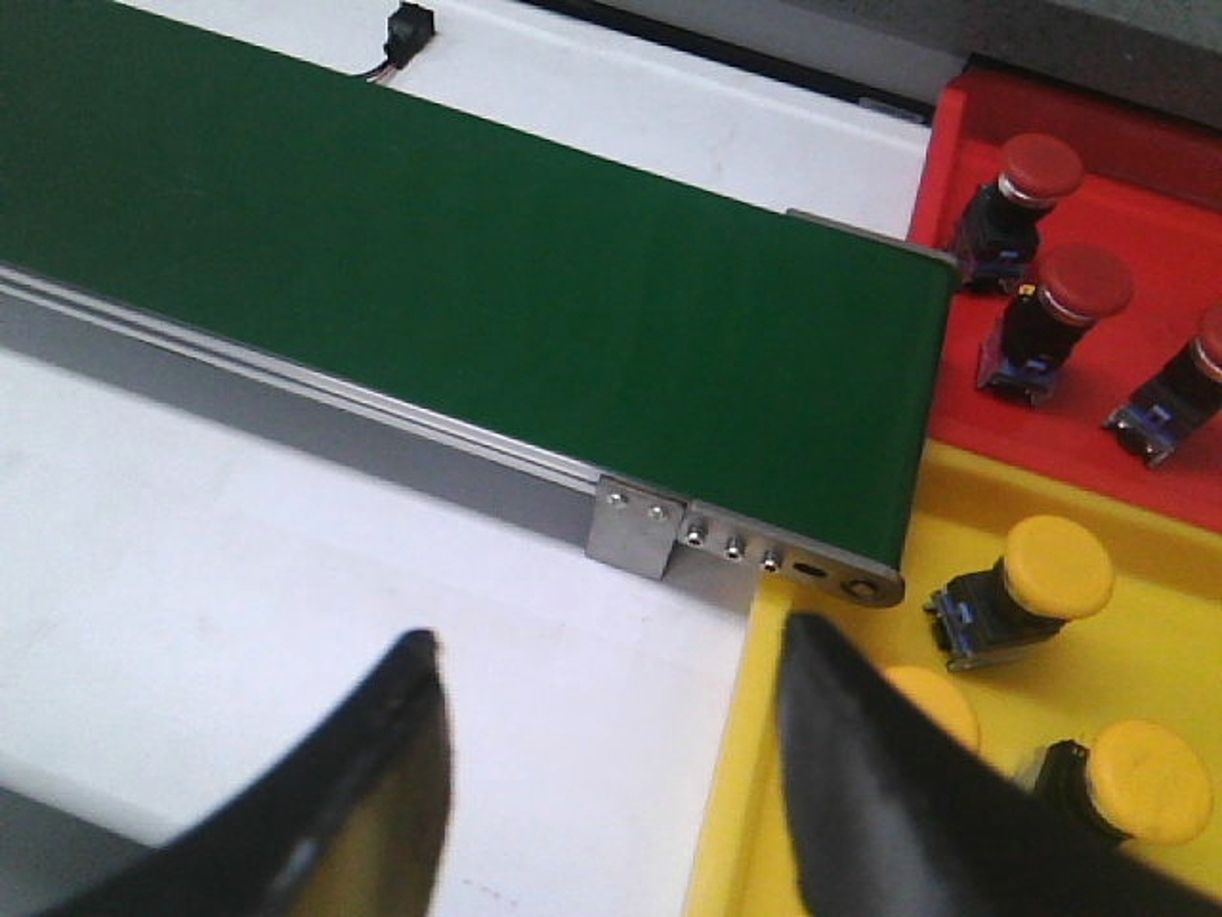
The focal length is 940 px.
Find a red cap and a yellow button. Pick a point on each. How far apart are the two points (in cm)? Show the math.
Red cap: at (1041, 167), depth ≈ 42.4 cm
Yellow button: at (1152, 791), depth ≈ 28.7 cm
Gap across the image ≈ 23.0 cm
Depth gap = 42.4 - 28.7 = 13.7 cm
Total distance = √(gap across the image² + depth gap²) = √(23.0² + 13.7²) = 26.8 cm
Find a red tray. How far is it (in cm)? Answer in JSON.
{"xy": [1148, 201], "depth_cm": 52.9}
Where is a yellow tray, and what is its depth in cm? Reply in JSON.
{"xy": [1142, 658], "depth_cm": 38.8}
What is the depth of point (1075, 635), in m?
0.391
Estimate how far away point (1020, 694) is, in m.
0.375
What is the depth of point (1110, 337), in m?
0.475
